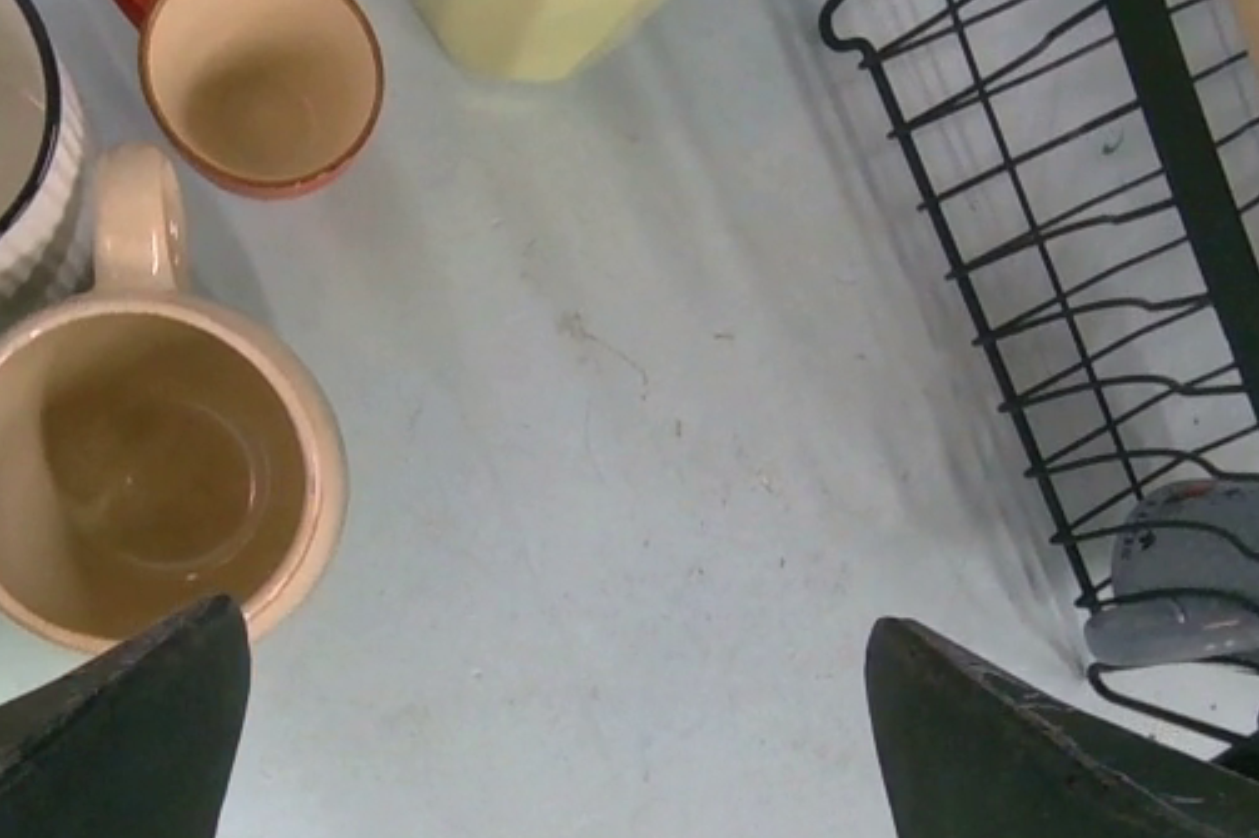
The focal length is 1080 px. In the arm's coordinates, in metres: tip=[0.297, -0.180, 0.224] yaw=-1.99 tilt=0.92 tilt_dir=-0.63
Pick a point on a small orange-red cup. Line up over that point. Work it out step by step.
Small orange-red cup: pixel (259, 48)
Where the gripper would land: (390, 576)
Error right in the image ≈ -0.041 m
Error up in the image ≈ 0.159 m
Image right, in the arm's axes = (cos(yaw), sin(yaw)) = (cos(-1.99), sin(-1.99)) = (-0.407, -0.913)
Image up, in the arm's axes = (-sin(yaw), cos(yaw)) = (0.913, -0.407)
Move = error right × image right + error up × image up = -0.041 × (-0.407, -0.913) + 0.159 × (0.913, -0.407) = (0.162, -0.027) m
Goal = tip + move = (0.297, -0.180) + (0.162, -0.027) = (0.459, -0.207) m
Length of the move = √(0.162² + (-0.027)²) = 0.164 m
Already lined up (within 0.02 m)? 0.164 ≥ 0.02, so no
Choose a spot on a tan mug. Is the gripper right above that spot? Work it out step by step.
Tan mug: pixel (141, 446)
Where the gripper would land: (390, 576)
Error right in the image ≈ -0.076 m
Error up in the image ≈ 0.041 m
Image right, in the arm's axes = (cos(yaw), sin(yaw)) = (cos(-1.99), sin(-1.99)) = (-0.407, -0.913)
Image up, in the arm's axes = (-sin(yaw), cos(yaw)) = (0.913, -0.407)
Move = error right × image right + error up × image up = -0.076 × (-0.407, -0.913) + 0.041 × (0.913, -0.407) = (0.068, 0.053) m
Goal = tip + move = (0.297, -0.180) + (0.068, 0.053) = (0.365, -0.127) m
Length of the move = √(0.068² + 0.053²) = 0.086 m
Lined up (within 0.02 m)? 0.086 ≥ 0.02, so no
